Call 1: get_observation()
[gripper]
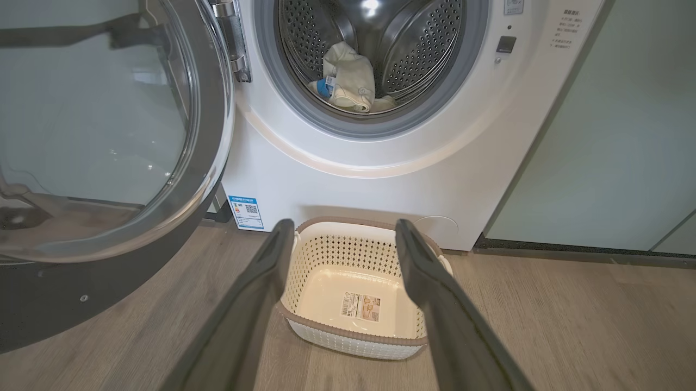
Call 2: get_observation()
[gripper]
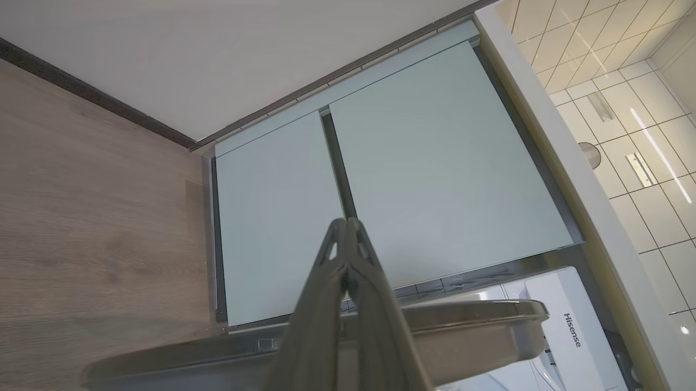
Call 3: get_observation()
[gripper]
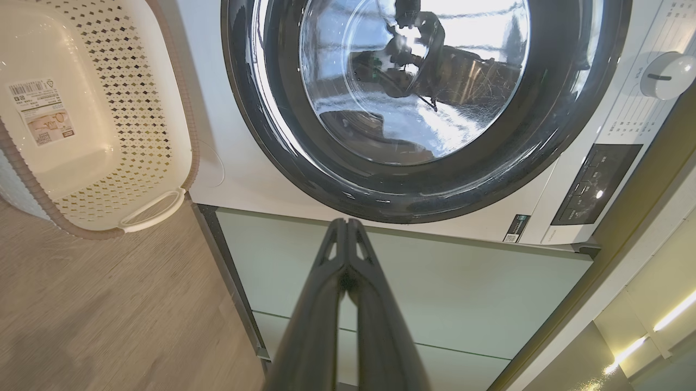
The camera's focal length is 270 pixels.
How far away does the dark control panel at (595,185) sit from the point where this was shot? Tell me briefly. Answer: Looks like 39.6 centimetres.
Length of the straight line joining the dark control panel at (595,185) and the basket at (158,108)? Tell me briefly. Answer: roughly 68.6 centimetres
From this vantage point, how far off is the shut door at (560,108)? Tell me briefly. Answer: Around 31.2 centimetres.
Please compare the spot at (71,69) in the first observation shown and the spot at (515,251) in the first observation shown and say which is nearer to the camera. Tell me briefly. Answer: The nearer one is the spot at (71,69) in the first observation shown.
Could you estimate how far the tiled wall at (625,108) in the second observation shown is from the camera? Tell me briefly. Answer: Close to 89.4 centimetres.
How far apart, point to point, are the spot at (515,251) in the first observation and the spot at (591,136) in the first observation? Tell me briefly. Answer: I'd say 35.5 centimetres.
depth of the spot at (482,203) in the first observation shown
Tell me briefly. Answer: Roughly 53.1 centimetres.
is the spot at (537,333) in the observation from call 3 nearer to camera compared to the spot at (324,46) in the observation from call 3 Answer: no
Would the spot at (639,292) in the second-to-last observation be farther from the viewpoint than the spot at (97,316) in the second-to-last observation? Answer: no
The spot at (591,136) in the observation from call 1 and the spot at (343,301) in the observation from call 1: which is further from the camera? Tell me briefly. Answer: Probably the spot at (343,301) in the observation from call 1.
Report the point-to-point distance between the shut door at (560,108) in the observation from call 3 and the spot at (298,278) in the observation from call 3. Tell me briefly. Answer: Around 61.5 centimetres, point to point.
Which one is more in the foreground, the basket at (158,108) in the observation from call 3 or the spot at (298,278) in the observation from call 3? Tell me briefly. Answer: The basket at (158,108) in the observation from call 3, by the look of it.
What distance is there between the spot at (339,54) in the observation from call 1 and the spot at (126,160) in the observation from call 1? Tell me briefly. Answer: Around 44.6 centimetres.
